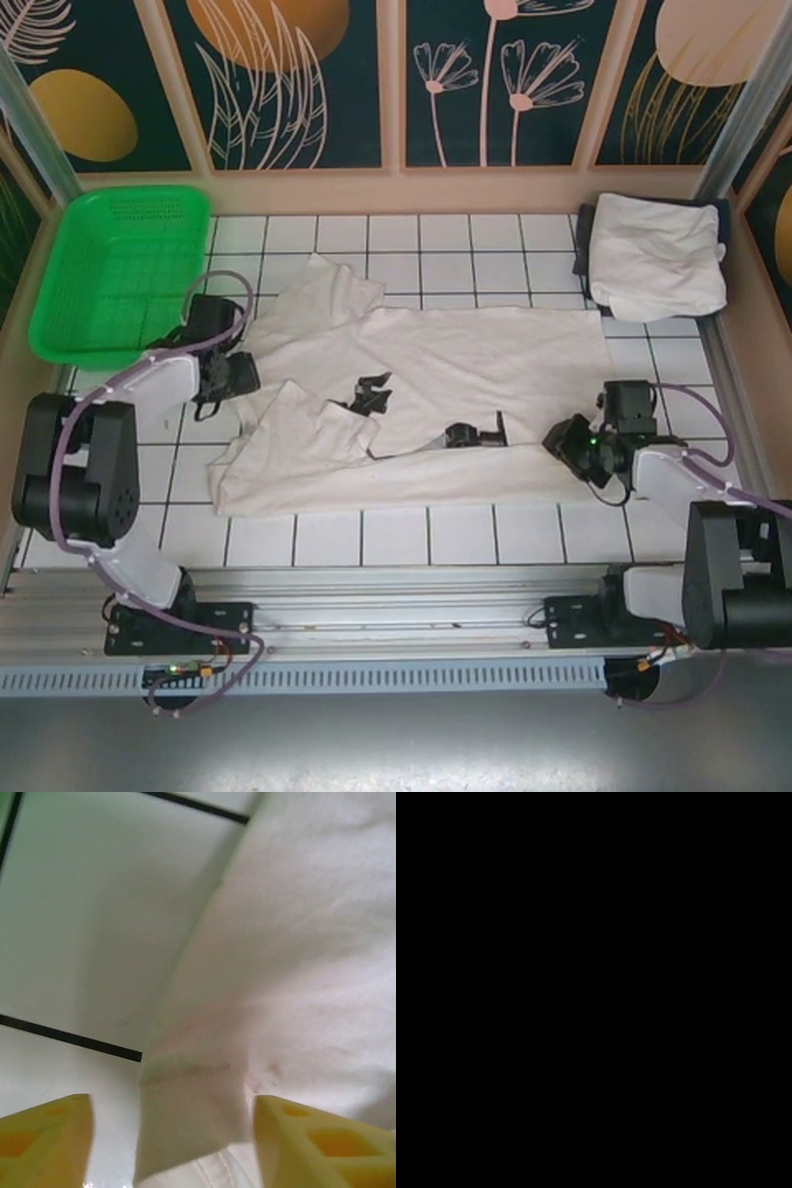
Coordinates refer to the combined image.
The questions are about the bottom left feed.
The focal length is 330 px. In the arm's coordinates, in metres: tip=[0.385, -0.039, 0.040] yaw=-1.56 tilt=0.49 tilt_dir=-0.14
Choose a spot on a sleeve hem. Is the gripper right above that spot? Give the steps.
Sleeve hem: at (190, 1098)
Where the gripper would land: (165, 1086)
Offset right in the picture ≈ 0.009 m
Offset up in the picture ≈ -0.004 m
Picture right, in the arm's axes = (cos(yaw), sin(yaw)) = (cos(-1.56), sin(-1.56)) = (0.011, -1.000)
Picture up, in the arm's axes = (-sin(yaw), cos(yaw)) = (1.000, 0.011)
Move = offset right × picture right + offset up × picture up = 0.009 × (0.011, -1.000) + (-0.004) × (1.000, 0.011) = (-0.004, -0.009) m
New position = tip + move = (0.385, -0.039) + (-0.004, -0.009) = (0.381, -0.048) m
Length of the move = √((-0.004)² + (-0.009)²) = 0.010 m
Lined up (within 0.02 m)? 0.010 < 0.02, so yes
